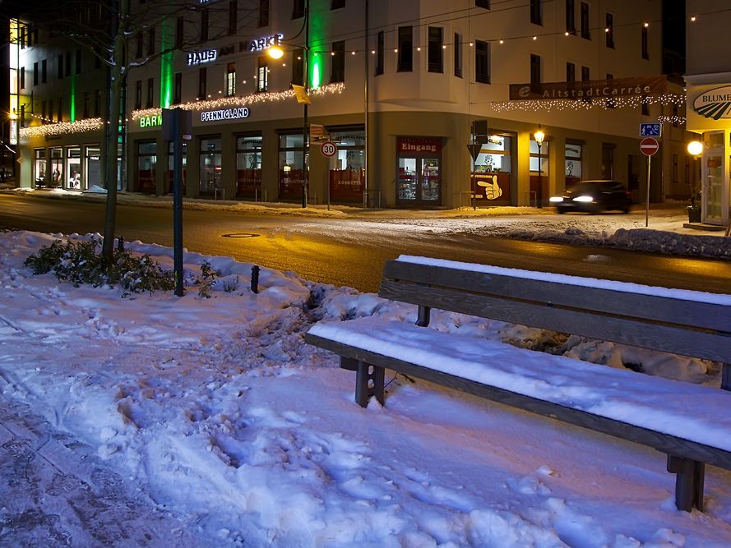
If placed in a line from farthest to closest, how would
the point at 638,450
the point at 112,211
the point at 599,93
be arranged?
1. the point at 599,93
2. the point at 112,211
3. the point at 638,450

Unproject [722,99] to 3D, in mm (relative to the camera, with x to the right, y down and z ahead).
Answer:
(10041, -4928, 21319)

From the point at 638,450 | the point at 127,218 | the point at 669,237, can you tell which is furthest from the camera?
the point at 127,218

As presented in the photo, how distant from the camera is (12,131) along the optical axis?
218 ft

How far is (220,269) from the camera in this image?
10582 millimetres

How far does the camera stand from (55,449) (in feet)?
15.2

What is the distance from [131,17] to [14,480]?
770 centimetres

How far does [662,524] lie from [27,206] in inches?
1200

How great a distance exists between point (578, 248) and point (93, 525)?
14553 mm

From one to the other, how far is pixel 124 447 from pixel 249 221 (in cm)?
1976

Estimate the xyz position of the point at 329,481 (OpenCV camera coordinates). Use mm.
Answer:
(-184, 1062, 3902)

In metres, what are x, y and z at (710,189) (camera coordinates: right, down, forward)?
(10.47, -2.57, 22.97)

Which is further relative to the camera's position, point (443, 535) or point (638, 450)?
point (638, 450)

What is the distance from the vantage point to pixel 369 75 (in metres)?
34.2

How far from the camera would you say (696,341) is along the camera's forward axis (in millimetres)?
4181

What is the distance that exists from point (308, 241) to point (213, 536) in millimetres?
13998

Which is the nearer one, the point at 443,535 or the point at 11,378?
the point at 443,535

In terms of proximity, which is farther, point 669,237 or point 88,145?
point 88,145

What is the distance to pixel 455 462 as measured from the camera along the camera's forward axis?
165 inches

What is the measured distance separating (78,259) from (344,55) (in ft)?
90.4

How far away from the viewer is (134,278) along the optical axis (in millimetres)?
9008

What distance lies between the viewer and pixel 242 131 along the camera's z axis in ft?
135

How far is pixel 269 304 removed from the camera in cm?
850
